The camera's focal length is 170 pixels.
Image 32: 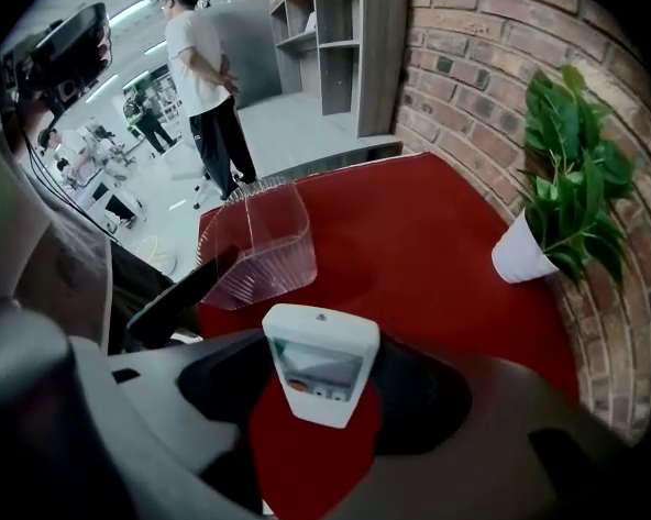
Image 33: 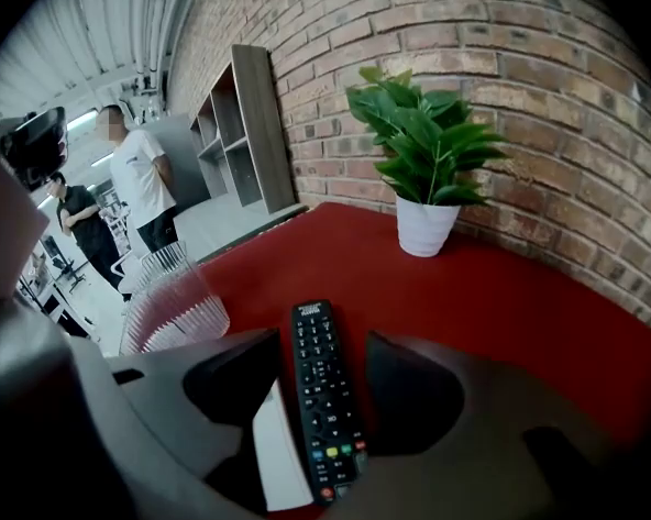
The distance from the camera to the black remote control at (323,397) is 11.2 centimeters.
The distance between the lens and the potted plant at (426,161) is 17.6 centimeters.
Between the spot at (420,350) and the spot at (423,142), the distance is 20.1 centimeters.
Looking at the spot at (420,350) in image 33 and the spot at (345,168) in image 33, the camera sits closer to the spot at (420,350) in image 33.
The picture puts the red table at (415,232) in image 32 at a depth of 25.5 centimeters.
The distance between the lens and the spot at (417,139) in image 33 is 14.1 centimeters.
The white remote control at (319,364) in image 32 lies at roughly 7.8 centimeters from the camera.
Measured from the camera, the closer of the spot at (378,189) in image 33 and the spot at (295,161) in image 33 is the spot at (378,189) in image 33.
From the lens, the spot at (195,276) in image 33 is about 15.2 centimeters away.
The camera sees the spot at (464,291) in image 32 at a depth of 20.6 centimeters.
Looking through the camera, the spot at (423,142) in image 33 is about 14.4 centimeters away.
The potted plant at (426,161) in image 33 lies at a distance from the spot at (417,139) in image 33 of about 4.6 centimeters.
